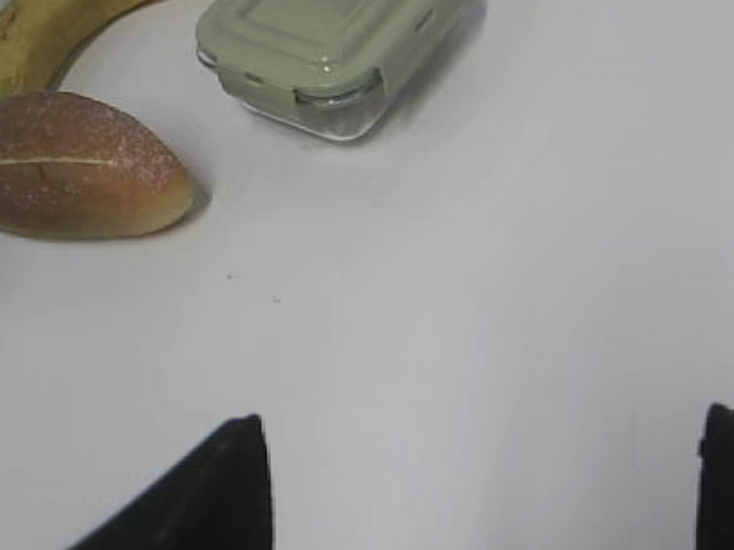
Query: What's the remaining forward stroke to the bread at (71,163)?
A. 618 mm
B. 1322 mm
C. 135 mm
D. 288 mm
Result: D
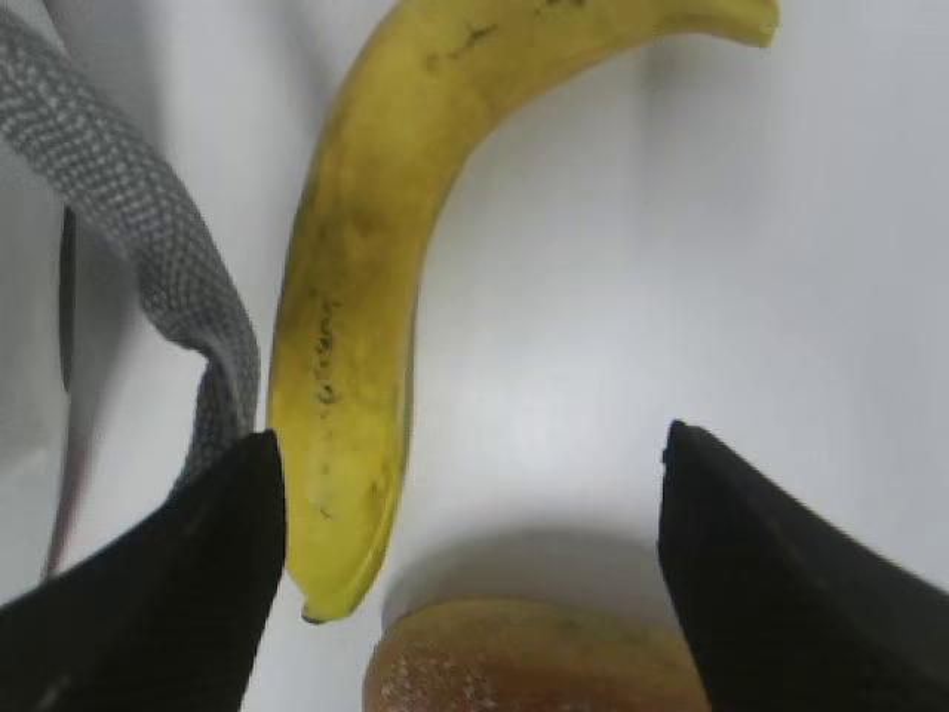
Query: What's the remaining forward stroke to the banana at (372,281)?
A. 32 mm
B. 61 mm
Result: B
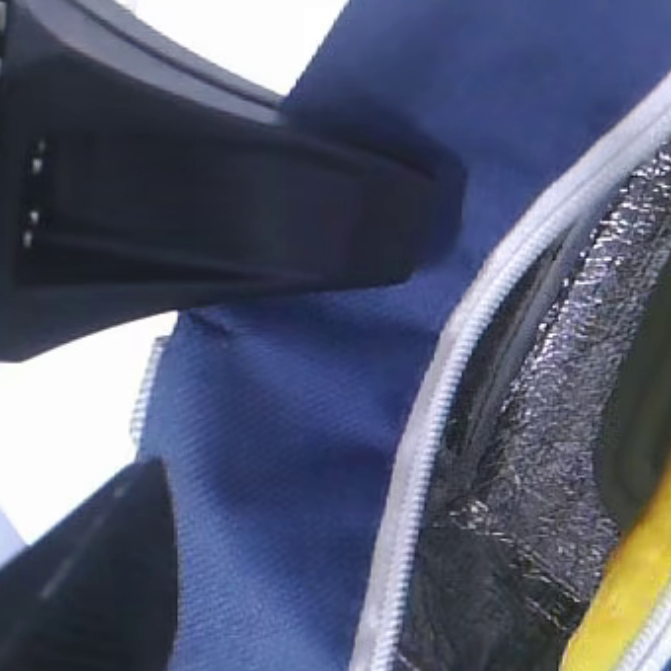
Query: What's the remaining forward stroke to the slit at (431,654)?
A. 122 mm
B. 184 mm
C. 422 mm
D. 279 mm
Result: A
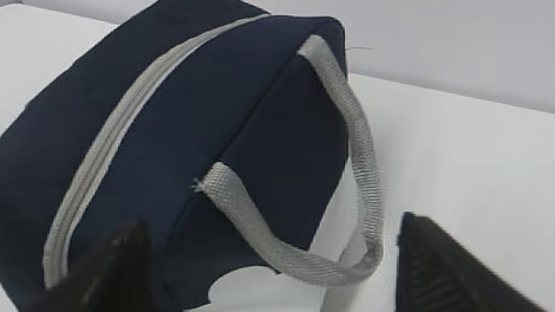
Query: What's the remaining forward stroke to the strap handle at (339,180)?
A. 104 mm
B. 830 mm
C. 208 mm
D. 415 mm
Result: C
